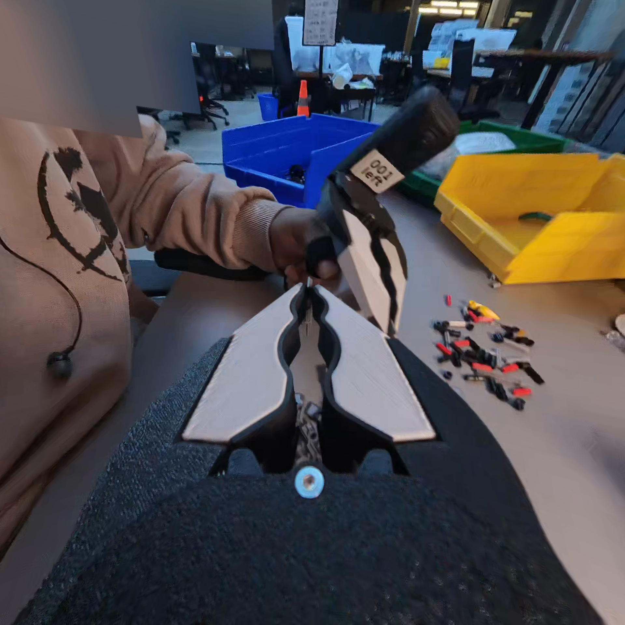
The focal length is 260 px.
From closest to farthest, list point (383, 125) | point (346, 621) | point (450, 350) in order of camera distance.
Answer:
point (346, 621)
point (383, 125)
point (450, 350)

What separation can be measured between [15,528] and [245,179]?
1.683ft

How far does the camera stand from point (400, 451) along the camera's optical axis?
0.199 feet

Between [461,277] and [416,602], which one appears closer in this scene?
[416,602]

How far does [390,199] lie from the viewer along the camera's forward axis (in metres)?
0.540

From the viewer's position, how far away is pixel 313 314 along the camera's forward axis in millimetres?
128

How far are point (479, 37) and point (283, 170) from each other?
13.115ft

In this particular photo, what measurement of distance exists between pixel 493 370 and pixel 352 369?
0.233 metres

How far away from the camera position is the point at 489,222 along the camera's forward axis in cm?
46.8

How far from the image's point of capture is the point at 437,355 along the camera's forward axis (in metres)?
0.261

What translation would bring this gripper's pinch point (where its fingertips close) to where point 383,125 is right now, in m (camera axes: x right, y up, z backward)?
(0.058, 0.138, -0.061)

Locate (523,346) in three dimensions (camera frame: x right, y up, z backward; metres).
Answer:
(0.215, -0.035, -0.267)

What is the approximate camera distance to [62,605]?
3.9 centimetres

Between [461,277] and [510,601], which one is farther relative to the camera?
[461,277]

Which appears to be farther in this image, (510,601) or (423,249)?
(423,249)

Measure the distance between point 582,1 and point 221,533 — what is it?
691.5 cm

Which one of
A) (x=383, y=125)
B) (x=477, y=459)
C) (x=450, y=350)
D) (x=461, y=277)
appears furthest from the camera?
(x=461, y=277)

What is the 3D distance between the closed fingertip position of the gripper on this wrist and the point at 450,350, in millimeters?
182

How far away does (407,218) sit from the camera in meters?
0.477

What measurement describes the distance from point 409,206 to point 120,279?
49.6 centimetres

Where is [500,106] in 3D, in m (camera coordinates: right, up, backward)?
(2.995, 3.276, -4.178)

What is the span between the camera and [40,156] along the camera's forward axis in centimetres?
18.8

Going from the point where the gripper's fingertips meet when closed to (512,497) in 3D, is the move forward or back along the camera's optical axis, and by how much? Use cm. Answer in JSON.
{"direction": "back", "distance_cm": 9.9}

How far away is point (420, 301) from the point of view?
0.317m

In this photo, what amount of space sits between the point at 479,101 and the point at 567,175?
3.620 meters

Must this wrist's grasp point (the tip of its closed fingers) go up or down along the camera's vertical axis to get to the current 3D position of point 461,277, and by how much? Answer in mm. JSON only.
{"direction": "up", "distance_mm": 33}

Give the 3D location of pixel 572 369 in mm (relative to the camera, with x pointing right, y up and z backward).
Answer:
(250, -55, -252)
